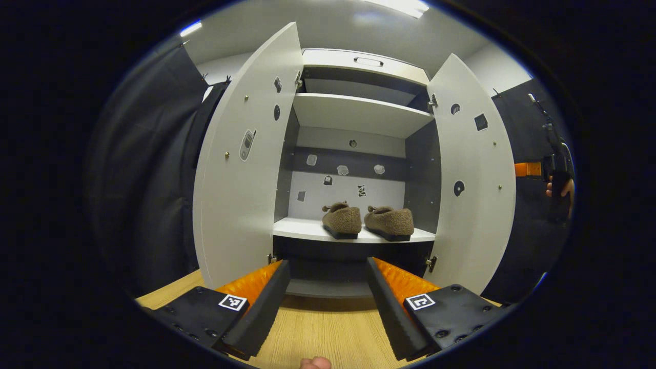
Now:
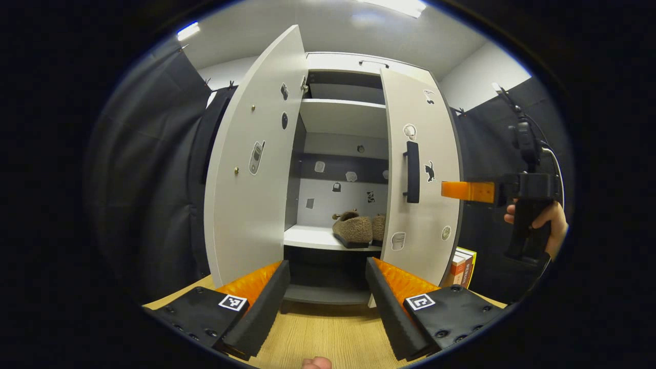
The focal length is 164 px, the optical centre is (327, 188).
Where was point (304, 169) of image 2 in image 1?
[296, 162]
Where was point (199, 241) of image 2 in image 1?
[192, 234]
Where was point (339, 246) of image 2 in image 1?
[328, 237]
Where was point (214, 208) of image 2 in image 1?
[204, 190]
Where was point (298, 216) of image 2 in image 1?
[288, 209]
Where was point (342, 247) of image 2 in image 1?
[331, 238]
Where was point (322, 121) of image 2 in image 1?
[315, 115]
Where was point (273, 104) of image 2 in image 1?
[266, 96]
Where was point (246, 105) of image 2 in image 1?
[239, 95]
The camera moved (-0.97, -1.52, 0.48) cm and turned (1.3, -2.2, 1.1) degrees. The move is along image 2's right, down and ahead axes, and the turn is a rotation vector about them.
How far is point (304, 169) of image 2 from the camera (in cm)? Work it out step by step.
Match in image 1: (296, 162)
Lens distortion: small
Corrected for the turn = (296, 162) rotated by (-1.3, 2.2, -1.1) degrees = (302, 166)
Parallax in y = 166 − 169 = -3 px, too small to triangulate
Depth by eye ≈ 65.4 cm
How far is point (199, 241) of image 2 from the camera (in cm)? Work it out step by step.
Match in image 1: (192, 234)
Lens distortion: too large to triangulate
Depth by eye ≈ 73.8 cm
